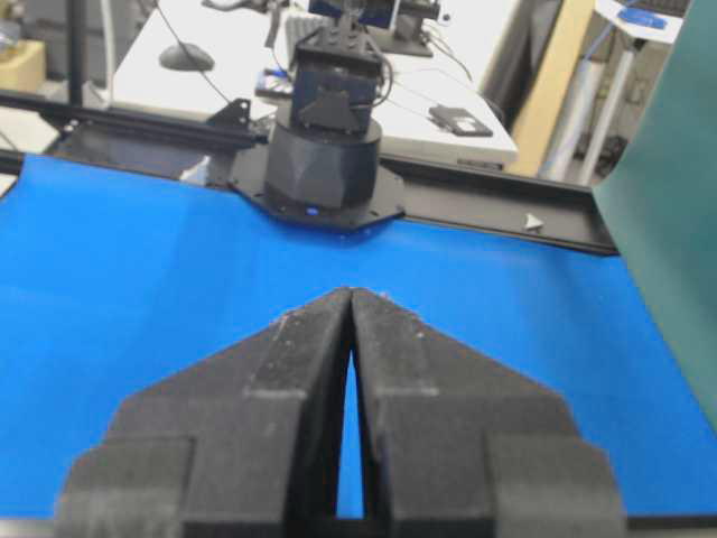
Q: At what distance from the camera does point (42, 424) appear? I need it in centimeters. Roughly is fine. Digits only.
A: 49
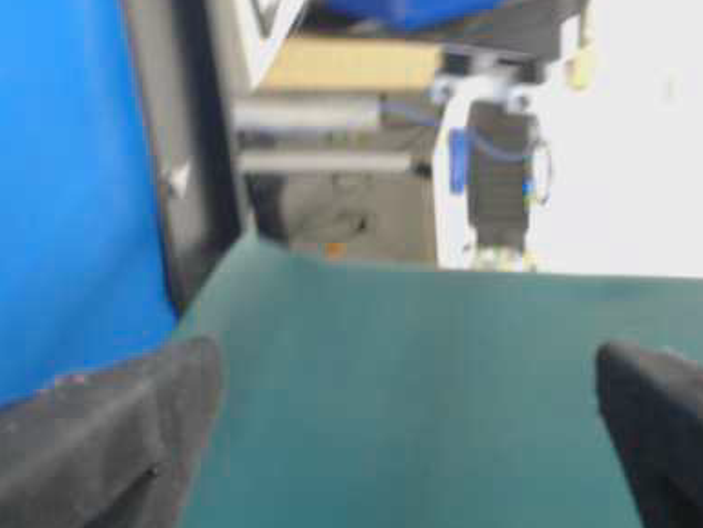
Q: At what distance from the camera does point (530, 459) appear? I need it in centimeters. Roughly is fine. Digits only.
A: 78
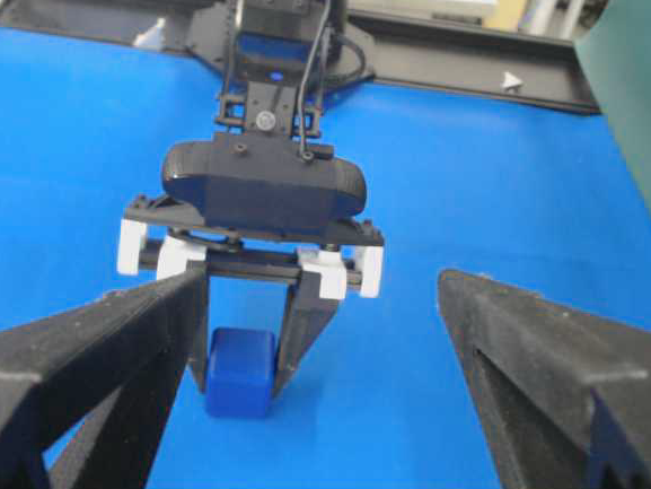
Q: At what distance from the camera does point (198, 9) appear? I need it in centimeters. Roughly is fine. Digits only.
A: 87
